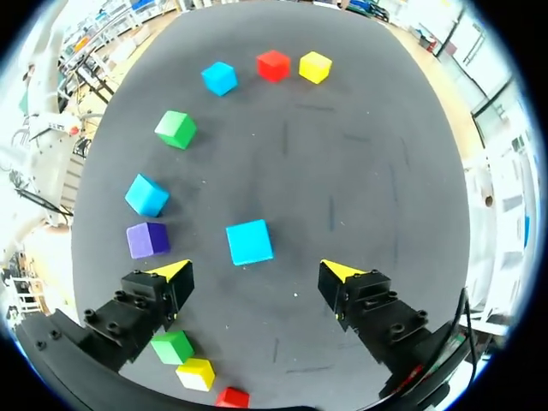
Measured across, the blue cube at x=248, y=237 comes to 30 millimeters.
Straight-line distance, the purple cube at x=147, y=237 to the blue cube at x=248, y=237: 91 millimeters.
Along the camera's viewing axis, the yellow cube at x=314, y=66 is 173 millimeters out.
Looking at the green cube at x=175, y=128 and the purple cube at x=147, y=237, what sits nearer the lens is the purple cube.
